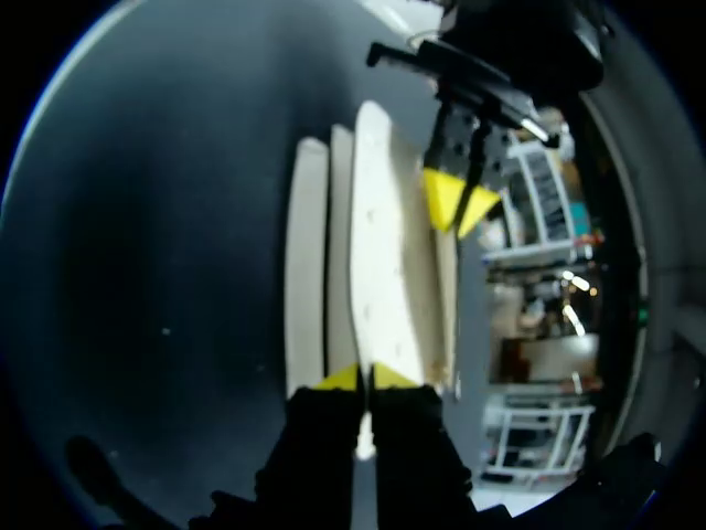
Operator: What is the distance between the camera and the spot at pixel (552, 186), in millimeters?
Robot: Approx. 1854 mm
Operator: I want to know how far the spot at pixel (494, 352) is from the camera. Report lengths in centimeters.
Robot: Approx. 346.4 cm
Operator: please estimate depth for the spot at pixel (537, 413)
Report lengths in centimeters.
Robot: Approx. 218.1 cm
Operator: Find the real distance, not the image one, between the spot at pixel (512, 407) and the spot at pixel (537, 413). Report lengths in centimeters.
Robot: Approx. 42.9 cm
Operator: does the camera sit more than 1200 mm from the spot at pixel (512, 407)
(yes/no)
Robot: Yes
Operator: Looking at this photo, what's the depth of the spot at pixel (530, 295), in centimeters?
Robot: Approx. 286.0 cm
